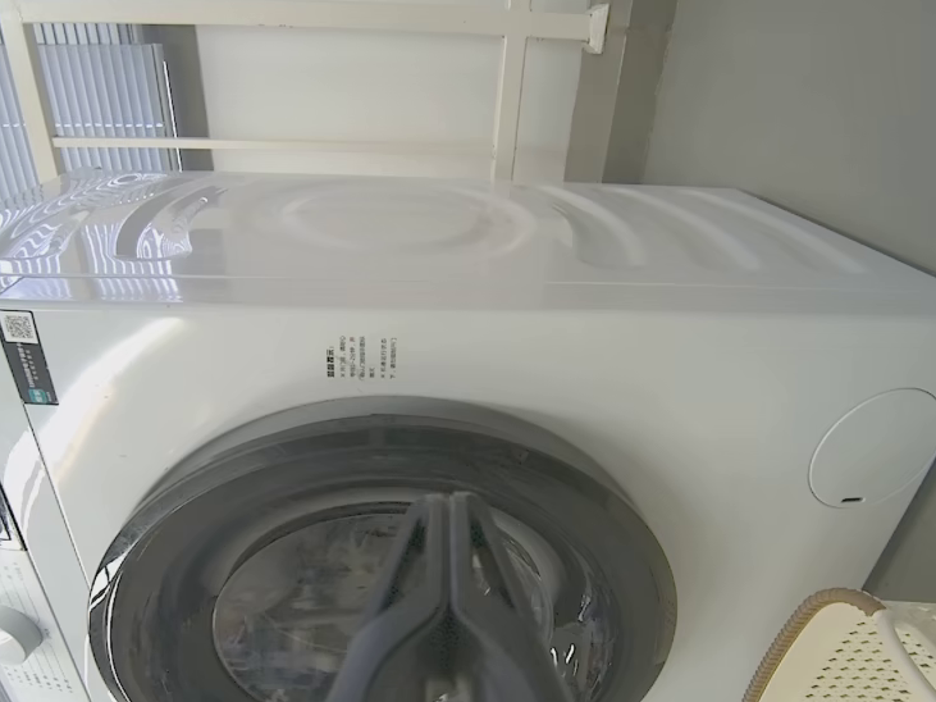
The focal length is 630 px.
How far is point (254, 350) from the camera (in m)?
0.381
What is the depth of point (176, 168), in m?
1.061
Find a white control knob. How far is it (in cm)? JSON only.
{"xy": [4, 634], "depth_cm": 49.9}
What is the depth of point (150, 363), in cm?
38.1
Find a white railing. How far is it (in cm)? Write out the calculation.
Position in the image: (511, 23)
Edge pixels: (10, 65), (524, 65)
Apparent span = 524 - 10 = 514 px
Physical span ≈ 79.4 cm
Distance from the camera = focal length × physical span / apparent span = 630 × 79.4 / 514 = 97.3 cm
